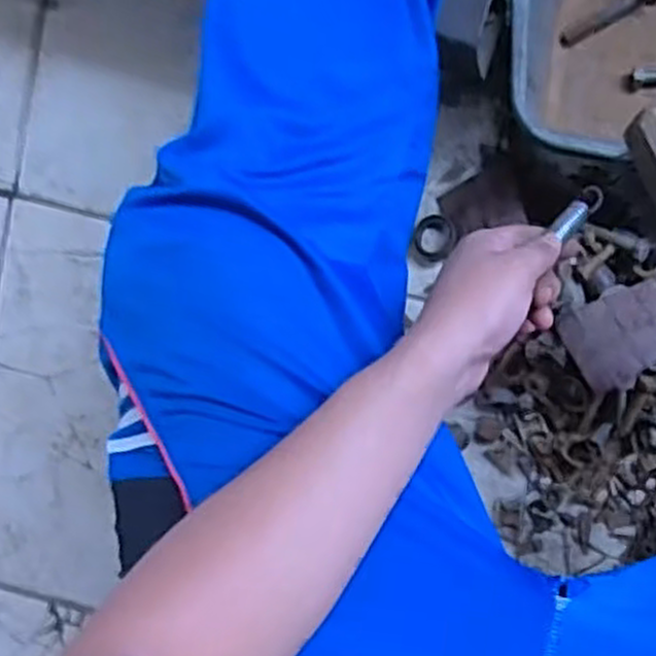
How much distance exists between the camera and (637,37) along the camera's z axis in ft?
2.529

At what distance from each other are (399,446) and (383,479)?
22mm

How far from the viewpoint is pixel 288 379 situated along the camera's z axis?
526 mm

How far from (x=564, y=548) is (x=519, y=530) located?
0.161 feet

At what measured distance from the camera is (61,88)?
948mm

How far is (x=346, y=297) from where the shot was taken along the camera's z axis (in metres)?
0.557

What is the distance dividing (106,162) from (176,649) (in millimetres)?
634

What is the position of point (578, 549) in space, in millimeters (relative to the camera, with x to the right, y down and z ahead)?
(246, 217, 750)

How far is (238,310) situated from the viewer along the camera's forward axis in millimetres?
532

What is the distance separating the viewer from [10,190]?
37.25 inches

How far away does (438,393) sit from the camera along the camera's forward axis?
48.6 centimetres

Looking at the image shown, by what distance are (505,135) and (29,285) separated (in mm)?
504

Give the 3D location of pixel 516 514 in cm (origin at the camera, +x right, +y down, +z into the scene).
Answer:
(18.5, 18.3, 76.4)

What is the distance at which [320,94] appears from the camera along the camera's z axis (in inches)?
23.06

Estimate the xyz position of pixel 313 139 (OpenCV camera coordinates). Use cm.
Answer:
(-0.2, -11.5, 57.8)

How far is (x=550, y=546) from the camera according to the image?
2.484ft
